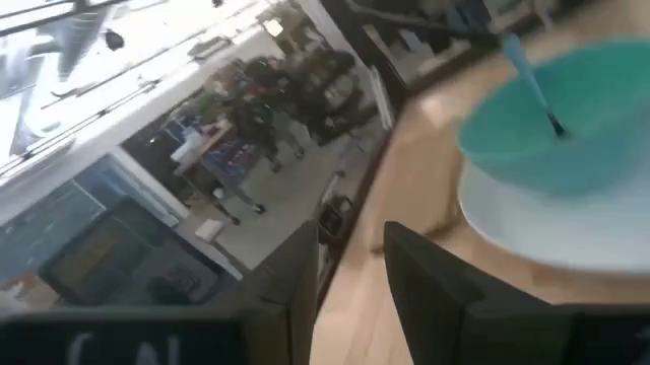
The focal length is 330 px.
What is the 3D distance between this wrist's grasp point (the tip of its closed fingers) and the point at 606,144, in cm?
22.1

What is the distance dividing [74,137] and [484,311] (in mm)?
4267

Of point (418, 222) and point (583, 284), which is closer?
point (583, 284)

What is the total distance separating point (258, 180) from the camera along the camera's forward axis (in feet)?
13.122

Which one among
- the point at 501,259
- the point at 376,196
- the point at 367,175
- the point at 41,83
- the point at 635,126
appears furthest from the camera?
the point at 41,83

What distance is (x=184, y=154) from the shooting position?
372.8 cm

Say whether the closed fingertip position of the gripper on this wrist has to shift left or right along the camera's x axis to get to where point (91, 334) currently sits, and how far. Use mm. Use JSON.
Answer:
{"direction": "left", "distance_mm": 35}

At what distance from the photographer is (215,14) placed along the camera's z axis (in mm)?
3857

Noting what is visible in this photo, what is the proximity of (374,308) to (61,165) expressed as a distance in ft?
13.237

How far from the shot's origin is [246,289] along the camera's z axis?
61mm

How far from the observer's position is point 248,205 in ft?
12.431

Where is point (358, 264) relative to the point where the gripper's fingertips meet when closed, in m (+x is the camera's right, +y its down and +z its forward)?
(0.033, 0.083, 0.301)

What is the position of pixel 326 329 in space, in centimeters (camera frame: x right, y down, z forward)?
(0.4, 16.0, 35.7)

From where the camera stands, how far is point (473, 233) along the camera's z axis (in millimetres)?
318

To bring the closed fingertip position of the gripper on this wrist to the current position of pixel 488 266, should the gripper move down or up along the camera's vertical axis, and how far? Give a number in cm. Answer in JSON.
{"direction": "down", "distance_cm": 5.3}

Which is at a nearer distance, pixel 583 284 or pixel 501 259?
pixel 583 284

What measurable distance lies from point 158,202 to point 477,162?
3.853m

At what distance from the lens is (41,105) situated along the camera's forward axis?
10.796 feet

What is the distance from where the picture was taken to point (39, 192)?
124.80 inches

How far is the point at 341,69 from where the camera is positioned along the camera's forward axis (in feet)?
3.329

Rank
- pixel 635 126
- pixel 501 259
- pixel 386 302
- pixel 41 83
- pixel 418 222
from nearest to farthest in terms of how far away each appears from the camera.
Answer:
pixel 635 126 → pixel 501 259 → pixel 386 302 → pixel 418 222 → pixel 41 83

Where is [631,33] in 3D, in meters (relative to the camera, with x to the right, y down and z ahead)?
(0.374, -0.182, 0.394)

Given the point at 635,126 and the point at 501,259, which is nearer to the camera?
the point at 635,126

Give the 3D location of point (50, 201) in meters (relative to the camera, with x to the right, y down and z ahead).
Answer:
(-2.688, 0.177, 3.190)

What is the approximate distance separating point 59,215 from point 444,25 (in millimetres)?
3878

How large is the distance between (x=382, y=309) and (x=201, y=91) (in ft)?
12.978

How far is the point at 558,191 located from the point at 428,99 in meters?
0.480
